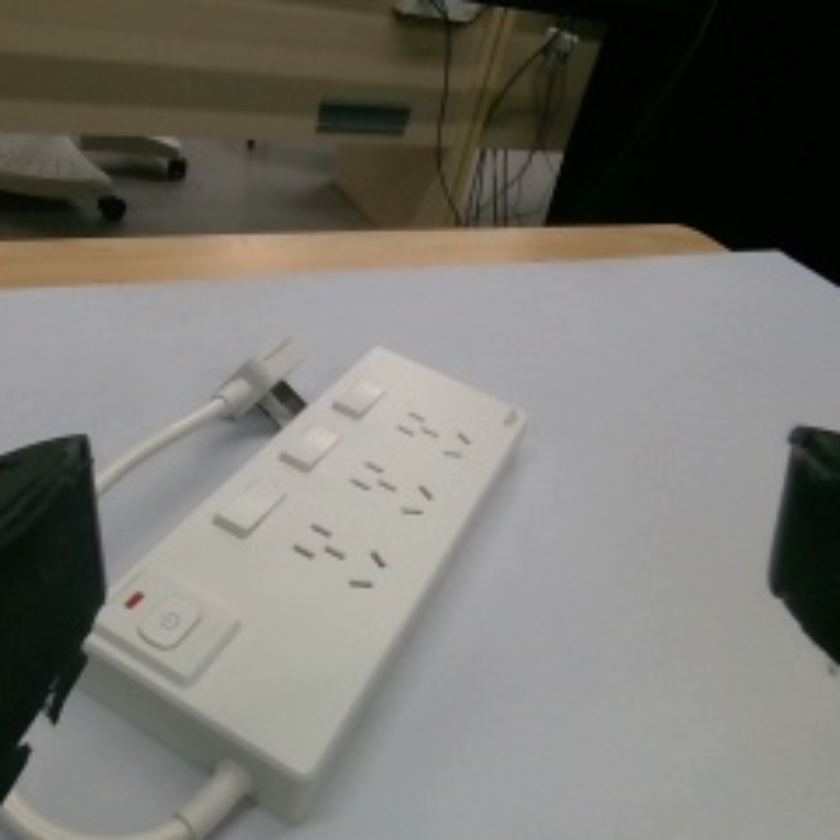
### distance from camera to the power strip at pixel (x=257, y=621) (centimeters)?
24.1 centimeters

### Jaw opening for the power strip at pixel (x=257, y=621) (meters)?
0.085 meters

